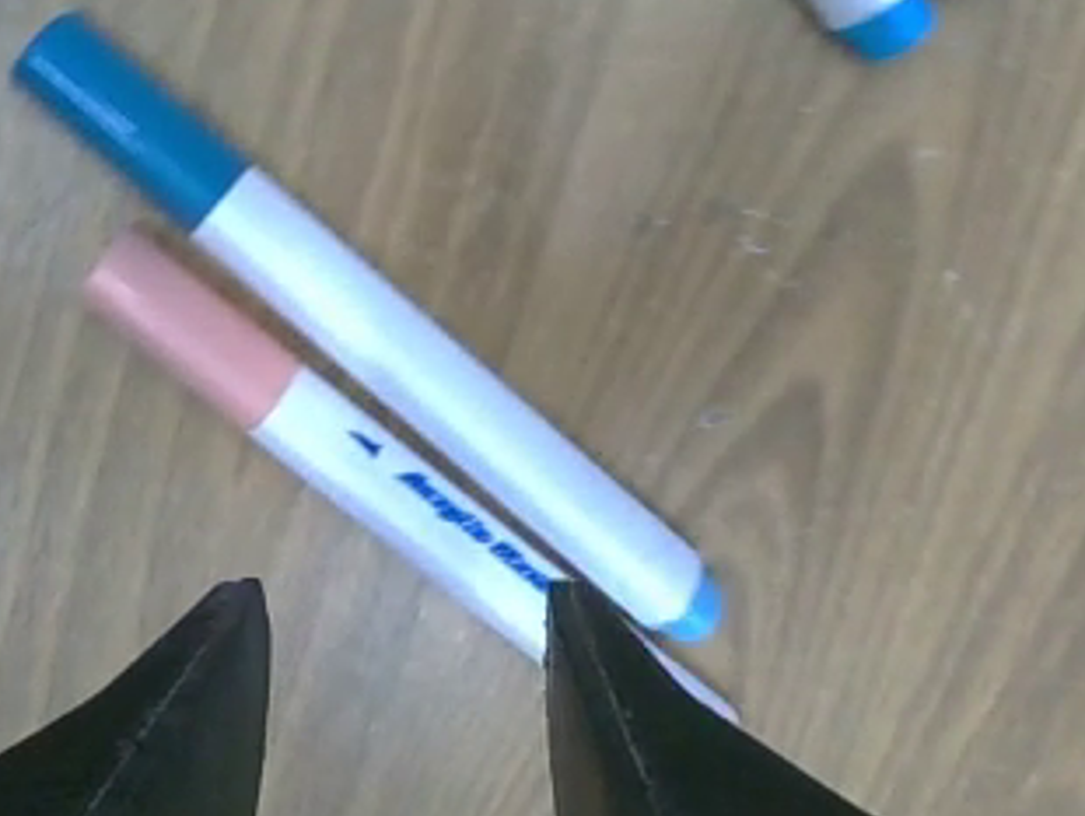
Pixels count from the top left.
Check whether the width of the blue cap near 71,64 is under 3 centimetres.
yes
how long is the thing, the blue cap near 71,64
In cm, please. A rough figure will do. Say it as you would aloud.
three centimetres
